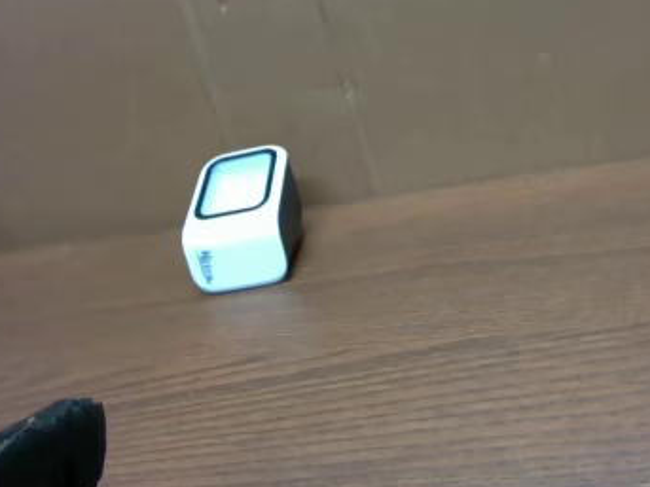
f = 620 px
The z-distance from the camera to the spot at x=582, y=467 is 293 mm.
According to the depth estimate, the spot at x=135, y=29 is 645 mm from the camera.
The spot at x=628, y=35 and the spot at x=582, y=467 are 394 mm apart.
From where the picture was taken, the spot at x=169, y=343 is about 511 mm away.
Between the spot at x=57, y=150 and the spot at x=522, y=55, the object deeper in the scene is the spot at x=57, y=150.
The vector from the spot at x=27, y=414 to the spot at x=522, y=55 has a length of 503 mm.
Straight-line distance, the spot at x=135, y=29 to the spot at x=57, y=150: 193 mm.
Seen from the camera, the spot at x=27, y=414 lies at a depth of 484 mm.
